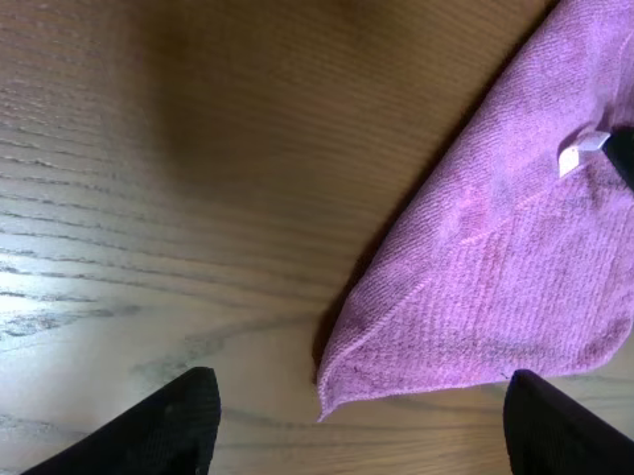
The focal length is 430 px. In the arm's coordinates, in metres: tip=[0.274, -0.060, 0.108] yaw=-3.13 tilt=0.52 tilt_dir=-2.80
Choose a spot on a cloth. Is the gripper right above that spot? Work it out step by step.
Cloth: at (495, 290)
Spot straight below the gripper: (231, 243)
Offset right in the image: about 0.165 m
Offset up in the image: about -0.054 m
Image right, in the arm's axes = (cos(yaw), sin(yaw)) = (cos(-3.13), sin(-3.13)) = (-1.000, -0.012)
Image up, in the arm's axes = (-sin(yaw), cos(yaw)) = (0.012, -1.000)
Move = offset right * image right + offset up * image up = 0.165 * (-1.000, -0.012) + (-0.054) * (0.012, -1.000) = (-0.166, 0.052) m
New position = tip + move = (0.274, -0.060) + (-0.166, 0.052) = (0.108, -0.008) m
Length of the move = sqrt((-0.166)^2 + 0.052^2) = 0.174 m
Lined up (within 0.02 m)? 0.174 >= 0.02, so no
